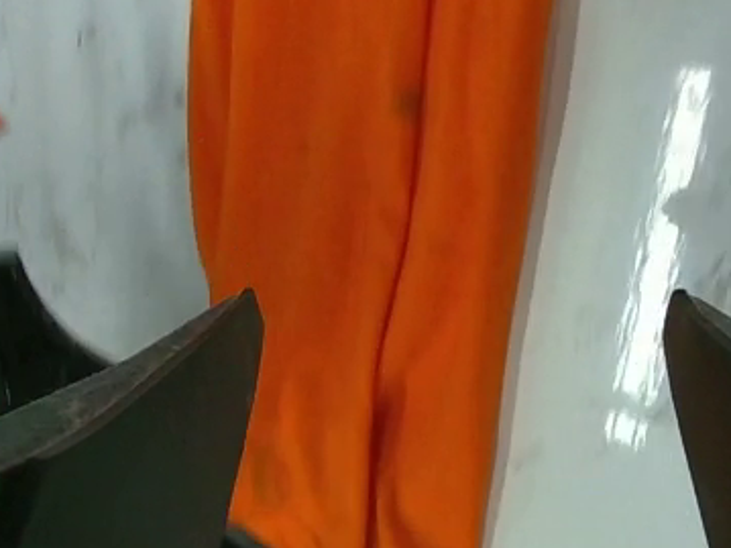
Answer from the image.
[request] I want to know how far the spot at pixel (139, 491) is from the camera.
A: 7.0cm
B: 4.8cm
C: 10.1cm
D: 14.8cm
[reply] C
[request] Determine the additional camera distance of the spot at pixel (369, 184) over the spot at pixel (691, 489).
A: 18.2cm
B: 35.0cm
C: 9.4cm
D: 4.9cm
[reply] D
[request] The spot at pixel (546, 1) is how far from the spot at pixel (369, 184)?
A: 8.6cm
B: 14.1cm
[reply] A
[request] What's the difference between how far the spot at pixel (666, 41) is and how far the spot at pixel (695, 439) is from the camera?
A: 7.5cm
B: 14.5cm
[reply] A
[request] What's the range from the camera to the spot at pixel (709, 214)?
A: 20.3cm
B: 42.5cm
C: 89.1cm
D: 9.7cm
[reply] A
